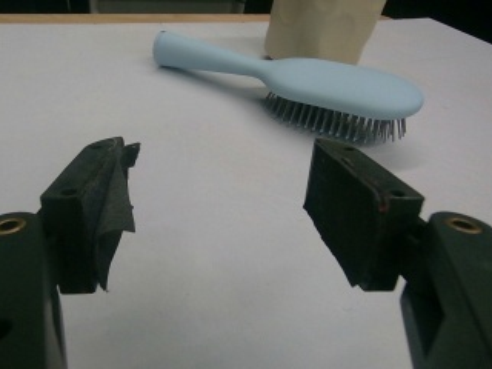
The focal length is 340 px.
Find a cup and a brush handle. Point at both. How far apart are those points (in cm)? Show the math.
Cup: pixel (320, 28), depth ≈ 29.5 cm
Brush handle: pixel (183, 53), depth ≈ 29.7 cm
Offset across the image ≈ 12.4 cm
Depth offset = 29.7 - 29.5 = 0.2 cm
Distance = √(offset across the image² + depth offset²) = √(12.4² + 0.2²) = 12.4 cm
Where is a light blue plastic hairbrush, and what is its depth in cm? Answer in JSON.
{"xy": [349, 102], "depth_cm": 23.6}
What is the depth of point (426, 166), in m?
0.251
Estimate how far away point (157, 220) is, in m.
0.178
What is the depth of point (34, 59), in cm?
30.0
